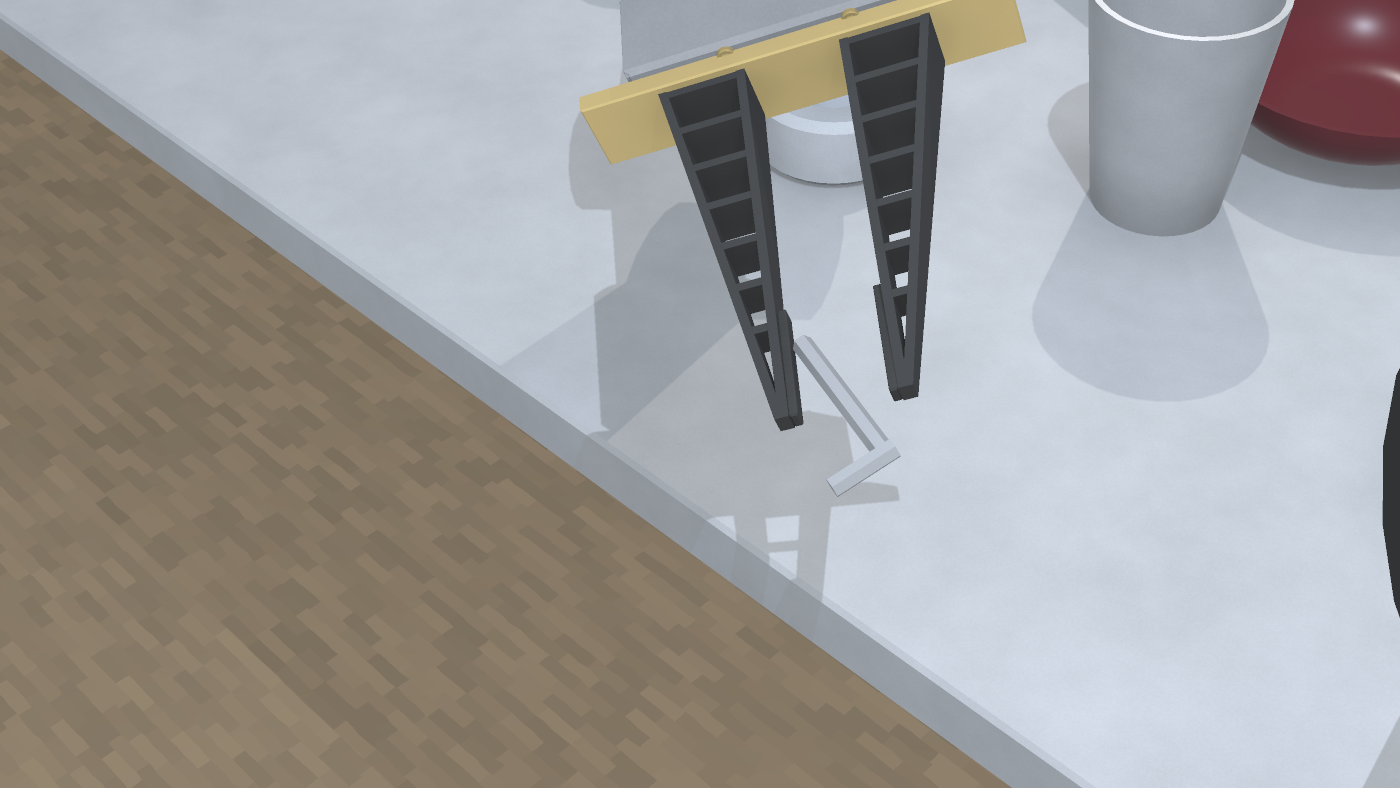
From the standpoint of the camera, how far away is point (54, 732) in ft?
4.807

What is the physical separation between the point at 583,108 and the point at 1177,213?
0.391 meters

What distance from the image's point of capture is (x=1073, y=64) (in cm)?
89.9

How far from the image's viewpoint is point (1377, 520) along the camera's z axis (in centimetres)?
66.7

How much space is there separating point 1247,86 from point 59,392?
1347 mm

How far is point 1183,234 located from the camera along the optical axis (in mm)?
796

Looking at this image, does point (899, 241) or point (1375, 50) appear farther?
point (1375, 50)

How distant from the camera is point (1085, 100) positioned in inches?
34.48

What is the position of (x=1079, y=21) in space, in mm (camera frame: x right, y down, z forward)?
(197, -193, 929)

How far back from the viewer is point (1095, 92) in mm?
769

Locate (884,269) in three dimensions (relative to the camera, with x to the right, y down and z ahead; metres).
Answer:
(0.043, -0.029, 0.419)

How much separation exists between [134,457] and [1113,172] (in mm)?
1173

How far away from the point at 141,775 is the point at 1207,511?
1023mm

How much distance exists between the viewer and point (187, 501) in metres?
1.654

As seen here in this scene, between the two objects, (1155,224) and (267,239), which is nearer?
(1155,224)

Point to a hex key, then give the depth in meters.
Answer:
(852, 414), 0.401 meters

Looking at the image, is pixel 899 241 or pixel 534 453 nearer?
pixel 899 241

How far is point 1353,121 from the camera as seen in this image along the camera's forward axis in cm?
84.8
